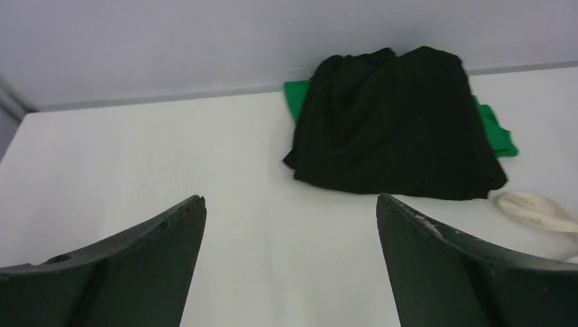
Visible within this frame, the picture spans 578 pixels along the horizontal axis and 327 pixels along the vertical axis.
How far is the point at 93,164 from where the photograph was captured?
42.1 cm

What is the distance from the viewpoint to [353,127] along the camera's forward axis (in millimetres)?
383

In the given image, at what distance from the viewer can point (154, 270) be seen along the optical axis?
93 millimetres

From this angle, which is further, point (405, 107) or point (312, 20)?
point (312, 20)

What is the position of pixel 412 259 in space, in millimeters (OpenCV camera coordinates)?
(42, 34, 103)

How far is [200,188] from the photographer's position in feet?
1.306

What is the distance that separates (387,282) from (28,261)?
418 millimetres

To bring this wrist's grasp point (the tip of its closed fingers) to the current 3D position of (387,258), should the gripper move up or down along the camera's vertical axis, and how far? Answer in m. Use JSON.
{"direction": "down", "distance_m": 0.023}

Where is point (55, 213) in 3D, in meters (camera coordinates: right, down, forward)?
(-0.309, 0.064, 0.378)

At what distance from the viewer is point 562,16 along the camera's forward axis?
1.589 feet

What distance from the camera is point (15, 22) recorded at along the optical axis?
38.8 centimetres

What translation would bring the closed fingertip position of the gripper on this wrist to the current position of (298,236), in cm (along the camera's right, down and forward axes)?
(0.7, 6.9, 20.9)

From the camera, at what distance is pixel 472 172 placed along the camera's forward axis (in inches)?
14.53

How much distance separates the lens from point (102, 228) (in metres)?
0.367

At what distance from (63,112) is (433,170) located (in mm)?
572

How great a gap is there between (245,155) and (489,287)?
38.4 centimetres

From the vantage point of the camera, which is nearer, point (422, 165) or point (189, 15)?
point (422, 165)

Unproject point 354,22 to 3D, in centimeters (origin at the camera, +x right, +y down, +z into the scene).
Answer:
(9.2, -21.7, 44.7)

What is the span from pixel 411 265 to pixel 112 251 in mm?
95

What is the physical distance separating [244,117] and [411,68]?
0.842ft

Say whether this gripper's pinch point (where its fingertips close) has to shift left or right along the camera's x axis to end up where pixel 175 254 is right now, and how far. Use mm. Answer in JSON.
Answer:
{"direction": "left", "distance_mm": 42}

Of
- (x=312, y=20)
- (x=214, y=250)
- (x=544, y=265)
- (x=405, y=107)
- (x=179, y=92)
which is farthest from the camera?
(x=179, y=92)

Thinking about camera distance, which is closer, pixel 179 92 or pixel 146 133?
pixel 146 133

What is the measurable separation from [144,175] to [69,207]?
3.90 inches

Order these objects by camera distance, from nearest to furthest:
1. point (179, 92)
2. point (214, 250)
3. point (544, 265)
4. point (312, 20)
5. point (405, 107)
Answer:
1. point (544, 265)
2. point (214, 250)
3. point (405, 107)
4. point (312, 20)
5. point (179, 92)

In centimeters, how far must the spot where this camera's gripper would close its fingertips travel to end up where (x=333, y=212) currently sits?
23.6

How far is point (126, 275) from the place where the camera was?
0.255ft
